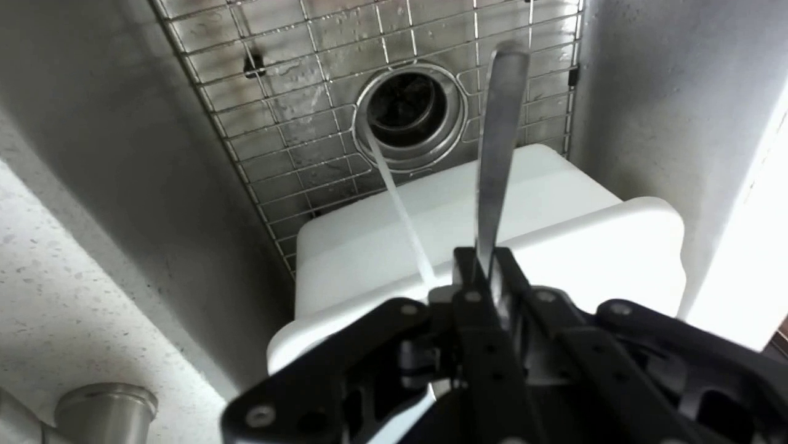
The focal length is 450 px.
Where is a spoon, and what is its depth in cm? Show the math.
Position in the image: (499, 142)
Edge pixels: (479, 156), (511, 161)
Apparent size = √((511 - 479)² + (161 - 156)²) = 32 px
Real size ≈ 1.1 cm
Depth = focal length × real size / apparent size = 450 × 1.1 / 32 = 15.5 cm
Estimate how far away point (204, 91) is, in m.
0.387
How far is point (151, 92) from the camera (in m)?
0.326
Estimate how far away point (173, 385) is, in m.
0.288
